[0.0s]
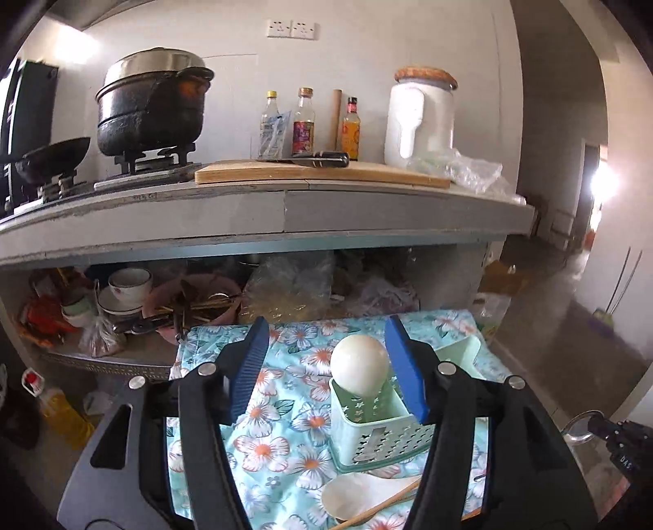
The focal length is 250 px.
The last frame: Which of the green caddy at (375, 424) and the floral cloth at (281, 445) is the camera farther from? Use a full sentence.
Measured from the camera, the farther of the green caddy at (375, 424) and the floral cloth at (281, 445) is the floral cloth.

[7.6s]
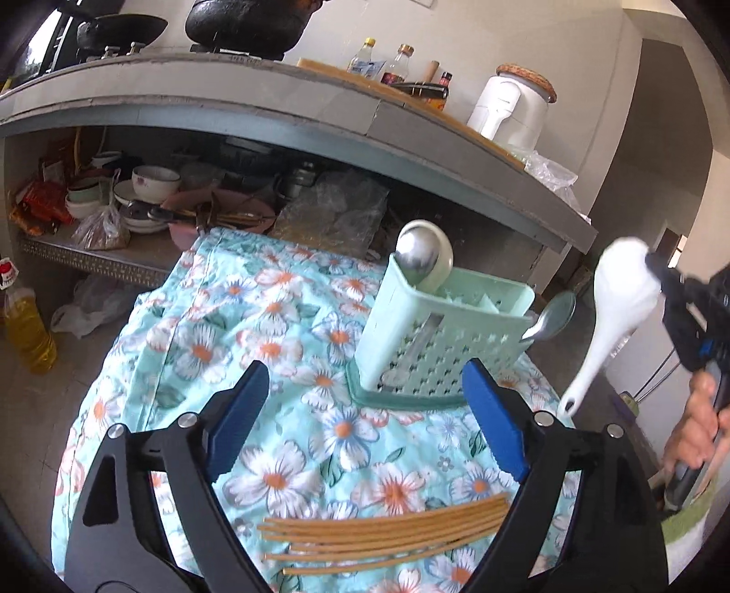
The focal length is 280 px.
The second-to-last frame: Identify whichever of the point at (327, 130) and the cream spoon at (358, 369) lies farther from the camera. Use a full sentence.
Comparing how far the point at (327, 130) and the cream spoon at (358, 369) are from the camera, the farther is the point at (327, 130).

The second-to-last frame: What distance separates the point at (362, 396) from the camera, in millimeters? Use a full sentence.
The point at (362, 396) appears at a camera distance of 207 millimeters.

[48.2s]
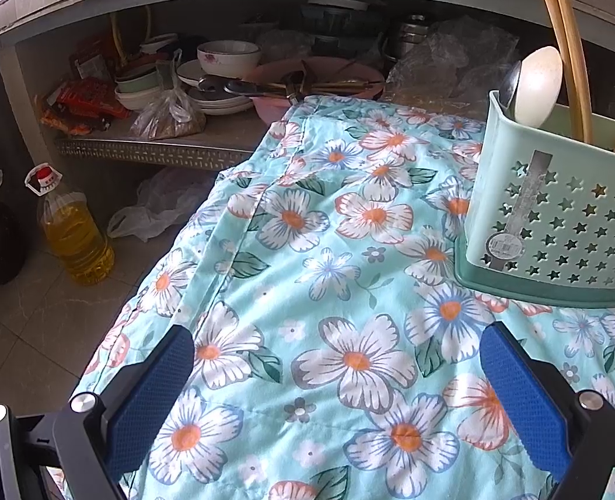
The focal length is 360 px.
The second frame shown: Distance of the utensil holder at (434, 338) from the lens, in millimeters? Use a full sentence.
Relative to the camera, the utensil holder at (434, 338) sits at a depth of 218 millimeters.

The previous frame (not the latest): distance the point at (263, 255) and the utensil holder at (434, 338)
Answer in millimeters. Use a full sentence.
The point at (263, 255) and the utensil holder at (434, 338) sit about 308 millimeters from each other.

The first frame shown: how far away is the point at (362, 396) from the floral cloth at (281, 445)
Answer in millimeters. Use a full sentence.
The segment joining the floral cloth at (281, 445) and the point at (362, 396) has a length of 138 millimeters.

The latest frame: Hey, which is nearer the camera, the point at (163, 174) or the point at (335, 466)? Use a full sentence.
In the depth comparison of the point at (163, 174) and the point at (335, 466), the closer one is the point at (335, 466).

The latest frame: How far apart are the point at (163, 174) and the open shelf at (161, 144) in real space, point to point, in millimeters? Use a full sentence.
The 3D distance between the point at (163, 174) and the open shelf at (161, 144) comes to 413 millimeters.

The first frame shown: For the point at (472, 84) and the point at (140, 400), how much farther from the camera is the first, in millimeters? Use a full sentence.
Measured from the camera, the point at (472, 84) sits behind the point at (140, 400) by 770 millimeters.

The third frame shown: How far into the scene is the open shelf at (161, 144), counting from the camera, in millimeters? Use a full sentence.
From the lens, the open shelf at (161, 144) is about 670 millimeters away.

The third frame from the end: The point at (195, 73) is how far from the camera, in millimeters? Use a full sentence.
The distance between the lens and the point at (195, 73) is 327 millimeters.

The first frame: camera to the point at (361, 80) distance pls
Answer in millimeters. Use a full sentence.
The photo places the point at (361, 80) at a depth of 740 millimeters.

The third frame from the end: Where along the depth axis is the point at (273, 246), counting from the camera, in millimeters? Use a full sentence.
Along the camera's viewing axis, the point at (273, 246) is 380 millimeters out.

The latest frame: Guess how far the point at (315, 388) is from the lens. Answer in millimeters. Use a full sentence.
The range from the camera to the point at (315, 388) is 210 millimeters.

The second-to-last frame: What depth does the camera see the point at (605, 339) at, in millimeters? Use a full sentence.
The point at (605, 339) has a depth from the camera of 165 millimeters.

